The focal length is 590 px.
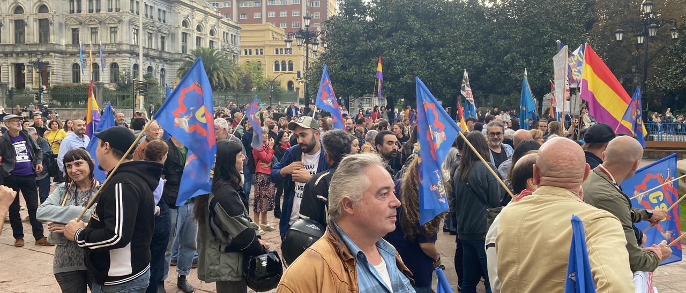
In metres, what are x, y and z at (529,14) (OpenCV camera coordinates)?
(10.00, -7.10, 31.70)

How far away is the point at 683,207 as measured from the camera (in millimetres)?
10766

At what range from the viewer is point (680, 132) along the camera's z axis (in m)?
21.3

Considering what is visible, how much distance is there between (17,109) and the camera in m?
24.2

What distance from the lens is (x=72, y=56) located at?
72.1 meters

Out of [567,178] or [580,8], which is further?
[580,8]

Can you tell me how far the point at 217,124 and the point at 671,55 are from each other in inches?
910

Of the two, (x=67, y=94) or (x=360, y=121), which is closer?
(x=360, y=121)

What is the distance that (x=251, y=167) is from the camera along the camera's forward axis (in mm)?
9297

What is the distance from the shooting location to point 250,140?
424 inches

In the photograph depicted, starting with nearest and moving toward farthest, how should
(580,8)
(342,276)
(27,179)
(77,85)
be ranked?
1. (342,276)
2. (27,179)
3. (580,8)
4. (77,85)

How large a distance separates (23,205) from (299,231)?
392 inches

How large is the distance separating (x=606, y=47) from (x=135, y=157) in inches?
1334

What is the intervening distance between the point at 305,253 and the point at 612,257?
1.15 m

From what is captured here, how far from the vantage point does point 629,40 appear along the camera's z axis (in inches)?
1315

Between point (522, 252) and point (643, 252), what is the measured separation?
2.58 feet

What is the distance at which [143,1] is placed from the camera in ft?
234

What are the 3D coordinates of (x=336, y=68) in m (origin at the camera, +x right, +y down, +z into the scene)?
(-0.38, -4.50, 33.91)

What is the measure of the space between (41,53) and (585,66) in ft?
245

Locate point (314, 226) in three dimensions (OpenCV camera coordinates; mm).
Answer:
(-132, 372, 2734)

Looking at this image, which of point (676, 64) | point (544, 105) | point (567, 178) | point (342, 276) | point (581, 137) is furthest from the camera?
point (544, 105)

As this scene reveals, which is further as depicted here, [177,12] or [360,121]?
[177,12]

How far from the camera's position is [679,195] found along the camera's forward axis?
11812 millimetres
